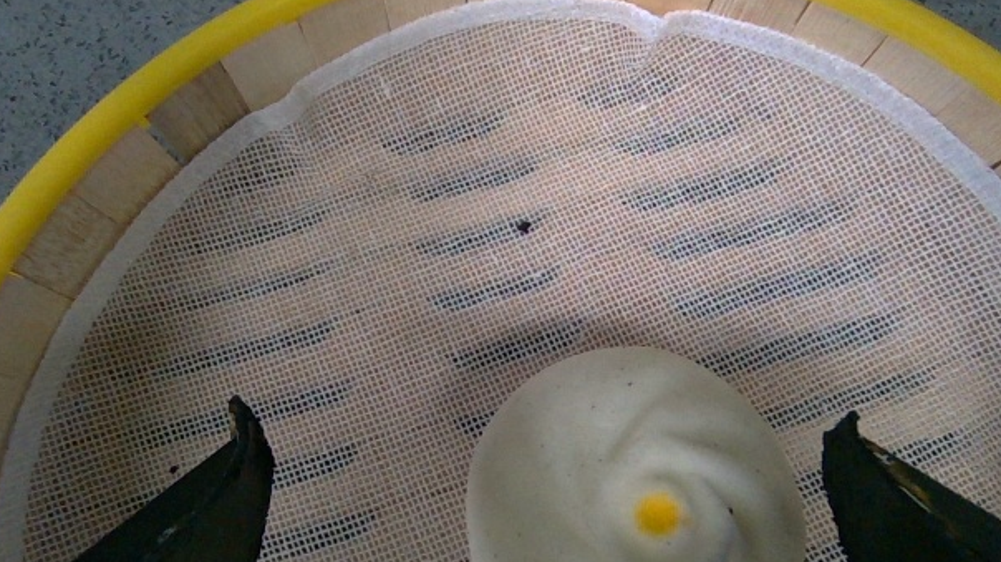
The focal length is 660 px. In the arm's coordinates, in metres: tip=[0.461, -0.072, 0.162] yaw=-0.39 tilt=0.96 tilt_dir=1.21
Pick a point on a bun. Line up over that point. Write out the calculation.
Bun: at (635, 519)
Spot straight below the gripper: (539, 451)
Offset right in the picture ~ 0.013 m
Offset up in the picture ~ -0.011 m
Picture right, in the arm's axes = (cos(yaw), sin(yaw)) = (cos(-0.39), sin(-0.39)) = (0.925, -0.380)
Picture up, in the arm's axes = (-sin(yaw), cos(yaw)) = (0.380, 0.925)
Move = offset right * picture right + offset up * picture up = 0.013 * (0.925, -0.380) + (-0.011) * (0.380, 0.925) = (0.008, -0.015) m
New position = tip + move = (0.461, -0.072) + (0.008, -0.015) = (0.469, -0.087) m
Length of the move = sqrt(0.008**2 + (-0.015)**2) = 0.017 m
Lined up before the move (within 0.02 m)? 0.017 < 0.02, so yes
